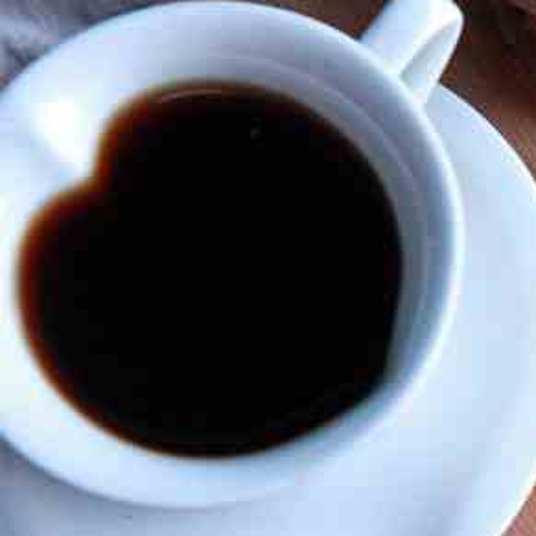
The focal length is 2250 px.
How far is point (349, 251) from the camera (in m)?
0.37
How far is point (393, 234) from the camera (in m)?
0.36
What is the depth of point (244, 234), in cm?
37.0
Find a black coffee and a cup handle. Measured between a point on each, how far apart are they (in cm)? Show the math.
Black coffee: pixel (216, 275), depth ≈ 36.9 cm
Cup handle: pixel (415, 37), depth ≈ 35.7 cm
Difference across the image ≈ 5.0 cm
Depth difference = 36.9 − 35.7 = 1.2 cm
Straight-line distance = √(difference across the image² + depth difference²) = √(5.0² + 1.2²) = 5.1 cm
